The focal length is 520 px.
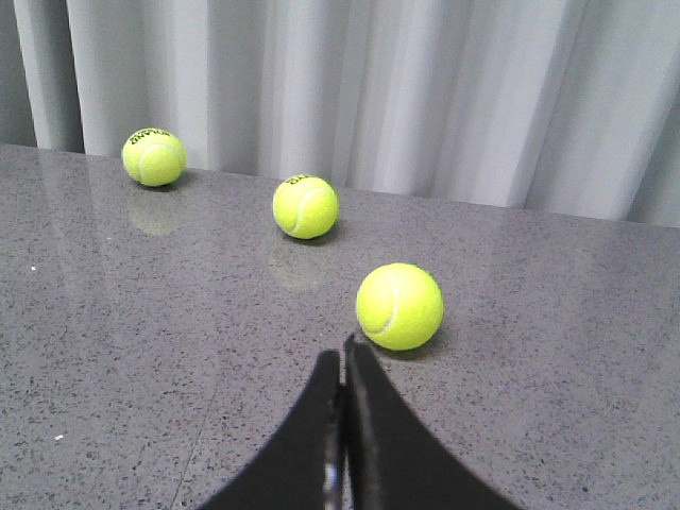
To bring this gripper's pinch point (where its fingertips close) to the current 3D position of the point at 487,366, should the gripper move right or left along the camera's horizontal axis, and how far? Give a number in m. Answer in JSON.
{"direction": "right", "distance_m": 0.113}

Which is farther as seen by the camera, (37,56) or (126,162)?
(37,56)

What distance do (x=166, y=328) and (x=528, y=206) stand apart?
519 millimetres

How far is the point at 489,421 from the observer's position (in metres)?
0.357

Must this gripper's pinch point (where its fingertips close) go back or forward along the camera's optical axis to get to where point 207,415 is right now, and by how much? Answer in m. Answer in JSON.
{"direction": "forward", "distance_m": 0.218}

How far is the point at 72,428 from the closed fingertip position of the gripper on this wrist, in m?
0.268

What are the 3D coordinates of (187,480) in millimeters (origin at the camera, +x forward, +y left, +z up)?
(294, 83, -133)

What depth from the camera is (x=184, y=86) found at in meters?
0.648

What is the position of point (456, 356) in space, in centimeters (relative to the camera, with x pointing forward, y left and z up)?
(41.2, -9.4, -8.9)

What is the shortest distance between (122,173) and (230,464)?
1.472 feet

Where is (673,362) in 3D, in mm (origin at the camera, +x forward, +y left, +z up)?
(436, -278, -99)

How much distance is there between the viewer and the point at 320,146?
0.676 meters

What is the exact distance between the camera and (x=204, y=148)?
0.674m

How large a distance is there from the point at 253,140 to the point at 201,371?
40.3cm

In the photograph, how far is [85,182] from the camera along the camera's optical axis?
0.614 m

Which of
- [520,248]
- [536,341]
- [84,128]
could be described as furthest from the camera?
[84,128]

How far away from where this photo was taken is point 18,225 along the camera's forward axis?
51.3 centimetres

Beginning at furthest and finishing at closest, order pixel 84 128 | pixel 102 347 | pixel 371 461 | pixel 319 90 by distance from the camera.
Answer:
pixel 84 128
pixel 319 90
pixel 102 347
pixel 371 461

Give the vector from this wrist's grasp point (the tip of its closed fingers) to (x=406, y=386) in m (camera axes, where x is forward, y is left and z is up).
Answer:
(0.261, -0.047, -0.071)

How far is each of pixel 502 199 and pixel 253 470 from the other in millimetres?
664

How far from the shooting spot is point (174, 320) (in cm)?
41.3

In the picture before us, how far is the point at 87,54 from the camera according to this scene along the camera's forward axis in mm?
628

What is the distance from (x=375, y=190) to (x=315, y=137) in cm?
10.8

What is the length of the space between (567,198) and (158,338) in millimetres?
556

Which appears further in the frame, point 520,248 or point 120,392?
point 520,248

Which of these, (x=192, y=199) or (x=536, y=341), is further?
(x=192, y=199)

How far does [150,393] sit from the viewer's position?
1.133ft
